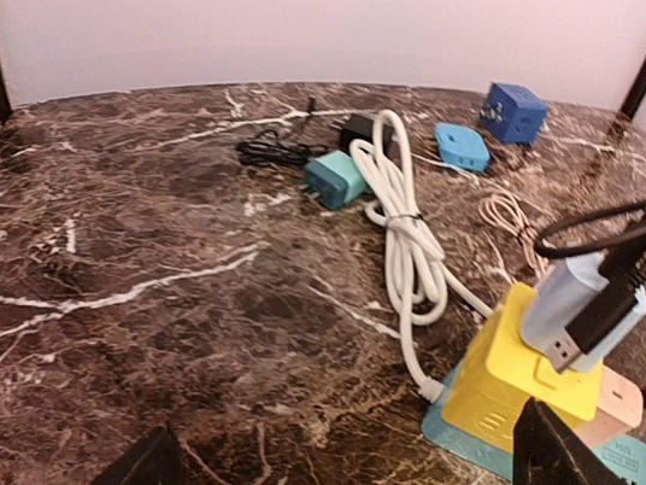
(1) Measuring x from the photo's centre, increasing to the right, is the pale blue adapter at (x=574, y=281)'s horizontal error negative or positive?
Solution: positive
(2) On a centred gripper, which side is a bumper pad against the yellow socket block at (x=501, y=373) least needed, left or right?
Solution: left
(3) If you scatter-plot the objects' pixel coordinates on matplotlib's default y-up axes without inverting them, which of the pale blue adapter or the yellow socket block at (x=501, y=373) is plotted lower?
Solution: the pale blue adapter
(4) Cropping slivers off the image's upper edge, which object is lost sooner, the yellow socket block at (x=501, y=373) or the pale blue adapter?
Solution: the pale blue adapter
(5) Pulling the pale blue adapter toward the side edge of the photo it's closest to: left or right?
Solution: right
